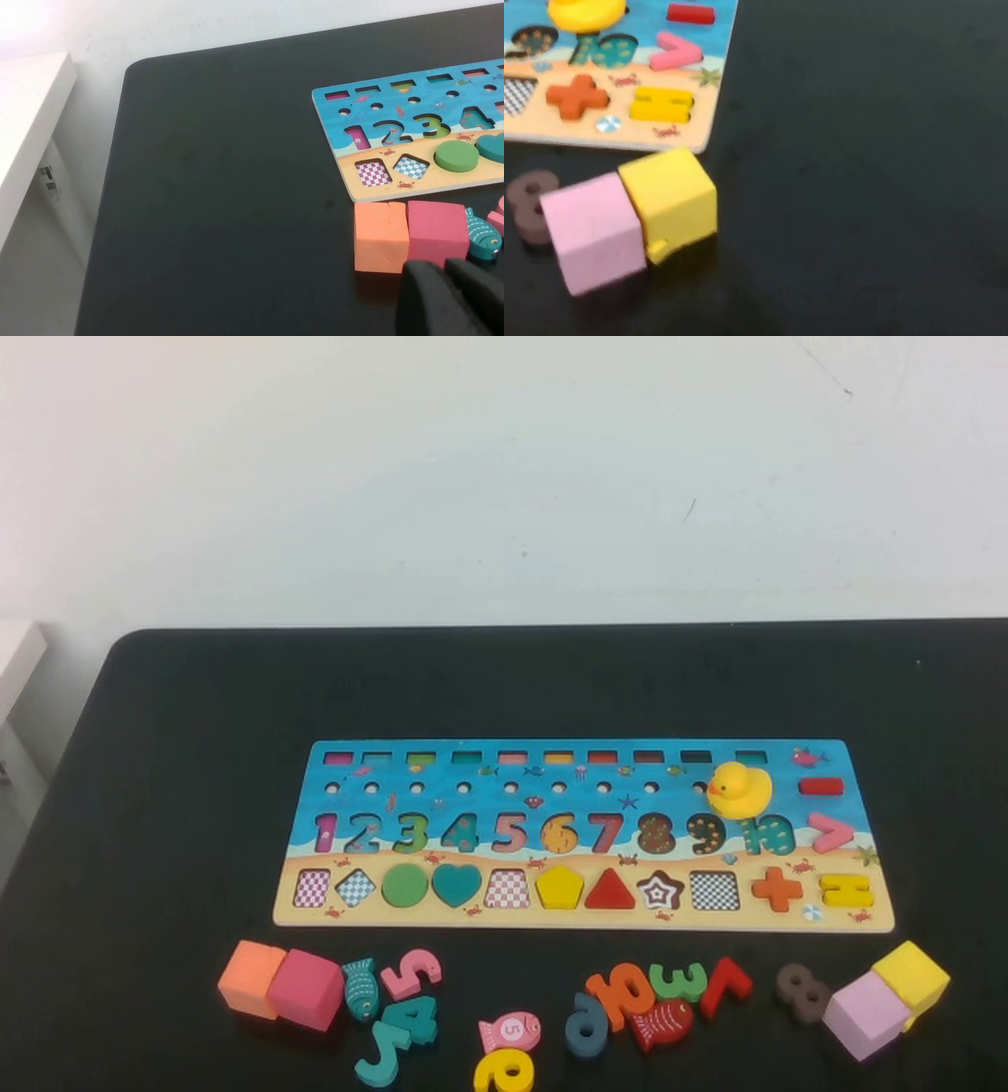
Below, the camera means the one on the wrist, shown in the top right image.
Q1. how wide the yellow cube at x=672, y=195 is (millimetres)? A rough figure will do.
A1. 36 mm.

Q2. What's the depth of the lilac cube at x=591, y=232 in this frame (millimetres)? A rough figure will do.
A2. 264 mm.

